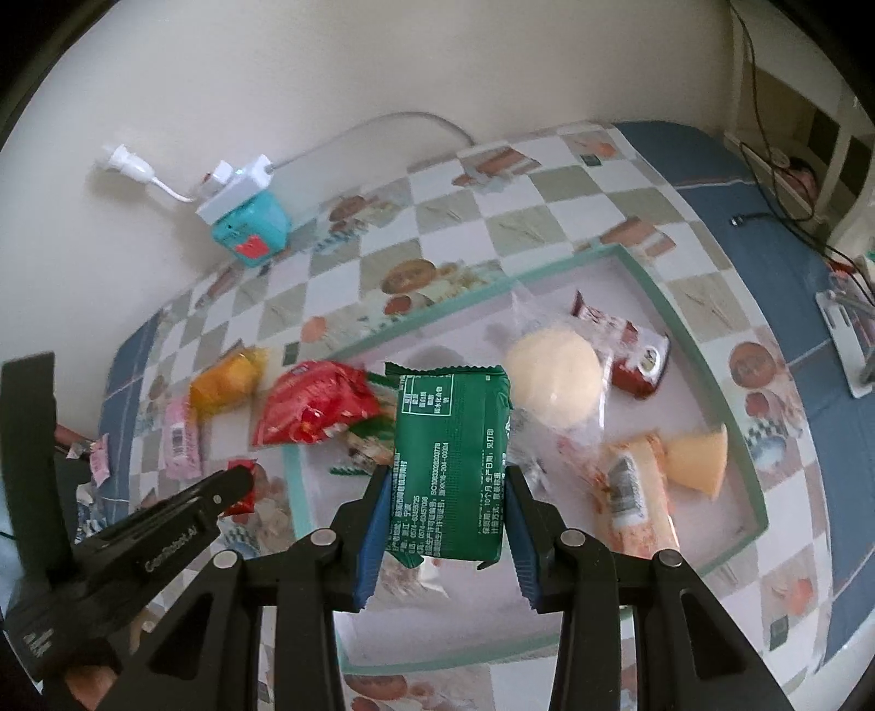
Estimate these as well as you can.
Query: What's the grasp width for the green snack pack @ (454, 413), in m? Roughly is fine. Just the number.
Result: 0.04
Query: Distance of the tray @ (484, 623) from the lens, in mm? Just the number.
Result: 173
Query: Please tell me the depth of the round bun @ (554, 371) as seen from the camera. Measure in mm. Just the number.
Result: 161
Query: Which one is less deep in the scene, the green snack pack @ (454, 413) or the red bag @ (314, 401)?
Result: green snack pack
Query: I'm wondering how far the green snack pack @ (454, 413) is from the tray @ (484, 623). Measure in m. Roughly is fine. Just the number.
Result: 0.15
